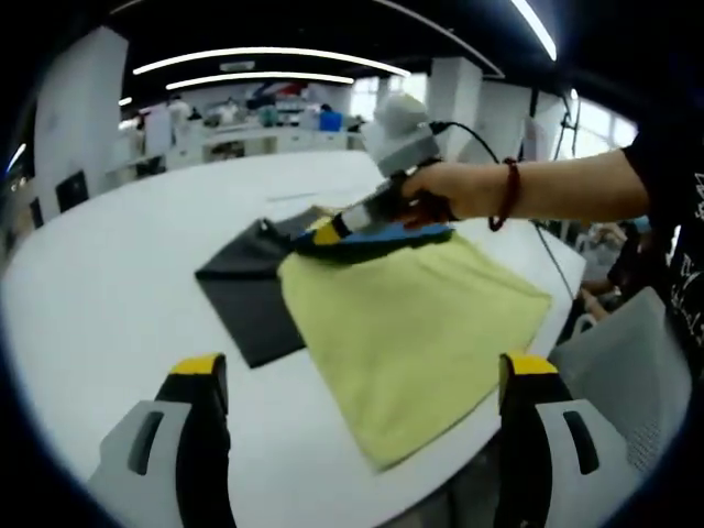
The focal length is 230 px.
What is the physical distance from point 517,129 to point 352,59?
3863 millimetres

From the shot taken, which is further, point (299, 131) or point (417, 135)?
point (299, 131)

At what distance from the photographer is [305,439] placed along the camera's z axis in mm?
138

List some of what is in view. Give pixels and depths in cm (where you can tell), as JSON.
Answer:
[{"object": "grey chair", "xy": [627, 375]}, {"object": "white table", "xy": [110, 253]}, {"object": "dark grey template", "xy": [248, 292], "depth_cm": 26.3}, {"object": "yellow-green garment", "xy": [407, 319], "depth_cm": 25.8}]

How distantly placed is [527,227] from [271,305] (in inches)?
28.37

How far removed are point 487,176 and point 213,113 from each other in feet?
19.965

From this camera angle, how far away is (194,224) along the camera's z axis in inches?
15.21

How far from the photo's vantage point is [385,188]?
22.3 cm

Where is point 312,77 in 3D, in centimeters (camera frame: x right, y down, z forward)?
(-133.9, -502.5, 490.2)

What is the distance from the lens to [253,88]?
4.410 m

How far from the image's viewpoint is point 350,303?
0.887ft

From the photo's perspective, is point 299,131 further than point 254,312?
Yes

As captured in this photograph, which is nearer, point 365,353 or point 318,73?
point 365,353

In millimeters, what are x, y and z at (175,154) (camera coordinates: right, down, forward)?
(-1656, -938, 1425)

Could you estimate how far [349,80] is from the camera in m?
5.331

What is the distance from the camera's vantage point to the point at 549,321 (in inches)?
10.29

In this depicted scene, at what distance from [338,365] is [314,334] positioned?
0.043 meters

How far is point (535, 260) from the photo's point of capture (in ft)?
1.360
